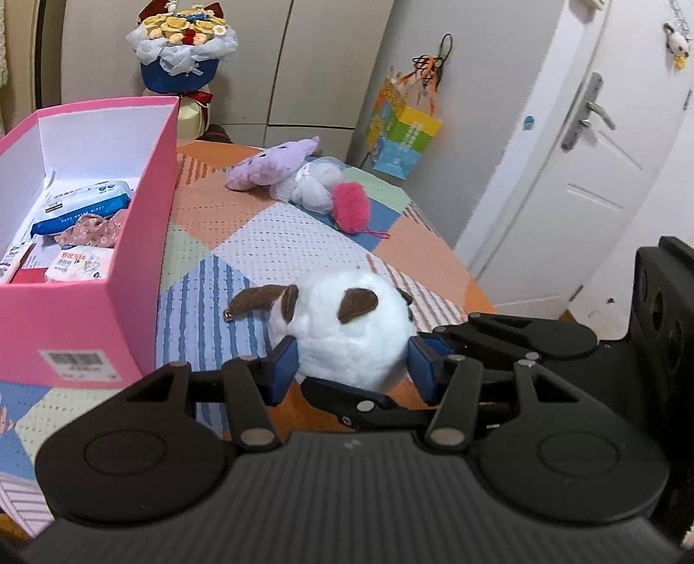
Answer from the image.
The spot at 260,236 sits 33.1cm from the camera.
The spot at 529,106 sits 54.8cm from the camera.
Weighing the spot at 477,127 against the spot at 297,267 for camera distance, the nearer is the spot at 297,267.
